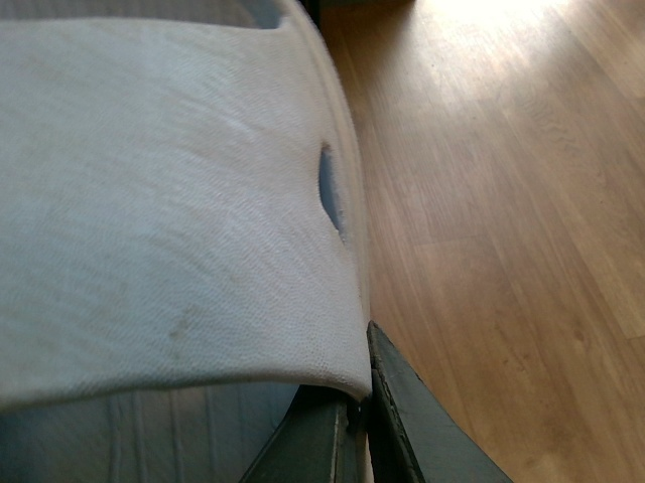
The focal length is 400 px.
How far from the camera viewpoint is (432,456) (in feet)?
0.20

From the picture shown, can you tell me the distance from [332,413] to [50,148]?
0.06 metres

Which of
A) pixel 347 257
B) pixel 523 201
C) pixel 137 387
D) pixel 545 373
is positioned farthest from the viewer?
pixel 523 201

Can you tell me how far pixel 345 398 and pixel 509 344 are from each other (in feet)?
1.62

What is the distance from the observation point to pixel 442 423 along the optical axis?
67mm

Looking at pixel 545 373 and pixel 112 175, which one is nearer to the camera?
pixel 112 175

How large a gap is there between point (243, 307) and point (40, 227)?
3.1cm

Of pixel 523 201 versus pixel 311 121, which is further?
pixel 523 201

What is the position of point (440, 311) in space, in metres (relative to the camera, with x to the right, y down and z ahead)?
(0.153, 0.085, 0.521)

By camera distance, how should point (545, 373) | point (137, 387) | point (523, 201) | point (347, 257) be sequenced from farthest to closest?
point (523, 201), point (545, 373), point (347, 257), point (137, 387)

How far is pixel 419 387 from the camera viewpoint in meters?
0.07

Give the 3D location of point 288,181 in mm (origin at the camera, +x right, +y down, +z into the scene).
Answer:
(-6, -12, 72)

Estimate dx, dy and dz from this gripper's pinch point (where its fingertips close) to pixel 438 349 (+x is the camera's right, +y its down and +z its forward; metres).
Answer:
(0.136, 0.106, 0.396)

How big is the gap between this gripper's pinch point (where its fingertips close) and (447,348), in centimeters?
43.6

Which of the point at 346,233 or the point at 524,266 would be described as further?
the point at 524,266

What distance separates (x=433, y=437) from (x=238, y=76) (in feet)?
0.23

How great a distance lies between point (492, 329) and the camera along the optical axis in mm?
506

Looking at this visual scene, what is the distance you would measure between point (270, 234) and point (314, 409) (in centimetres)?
3.0

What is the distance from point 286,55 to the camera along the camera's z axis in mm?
84

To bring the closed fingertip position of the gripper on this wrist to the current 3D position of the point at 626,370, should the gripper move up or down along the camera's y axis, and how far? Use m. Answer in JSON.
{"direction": "down", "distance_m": 0.128}

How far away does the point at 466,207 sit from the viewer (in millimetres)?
596

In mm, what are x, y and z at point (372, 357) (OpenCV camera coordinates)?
(10, 22, 80)

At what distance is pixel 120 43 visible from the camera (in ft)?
0.23

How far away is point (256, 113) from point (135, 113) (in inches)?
0.79

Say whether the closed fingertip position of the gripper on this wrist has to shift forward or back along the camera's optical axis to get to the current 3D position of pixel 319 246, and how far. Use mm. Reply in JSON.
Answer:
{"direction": "back", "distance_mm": 27}

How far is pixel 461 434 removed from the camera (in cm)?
6.5

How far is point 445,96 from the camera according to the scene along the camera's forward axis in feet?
2.33
